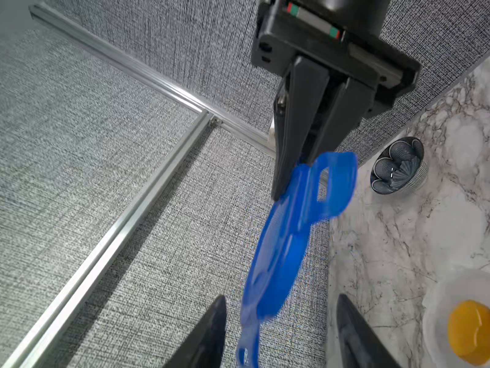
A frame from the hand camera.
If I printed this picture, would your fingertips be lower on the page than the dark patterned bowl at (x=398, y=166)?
yes
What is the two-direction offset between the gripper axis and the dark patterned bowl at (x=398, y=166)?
right by 0.253 m, down by 0.067 m
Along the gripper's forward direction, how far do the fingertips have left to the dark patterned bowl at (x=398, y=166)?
about 0.335 m
